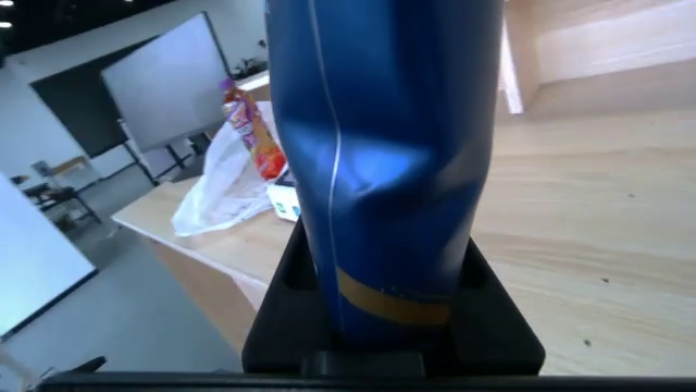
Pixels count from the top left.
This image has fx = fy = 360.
Operator: Depth reading at the surface at [151, 111]? Use a full sentence.
Robot: The estimated depth of the surface at [151, 111] from the camera is 47.6 inches.
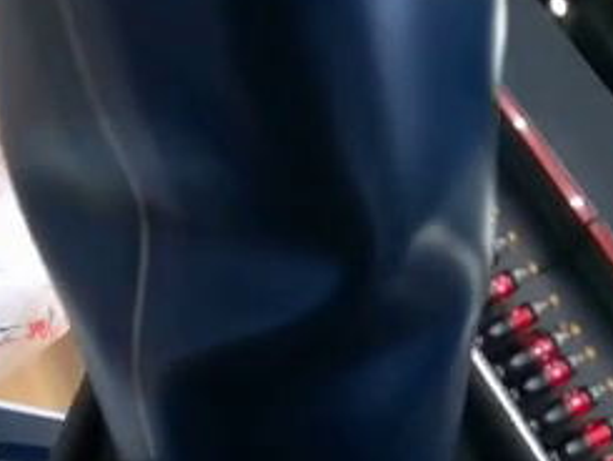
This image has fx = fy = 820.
Operator: Depth reading at the surface at [519, 304]? Use a full sentence.
Robot: The estimated depth of the surface at [519, 304] from the camera is 82.6 inches.
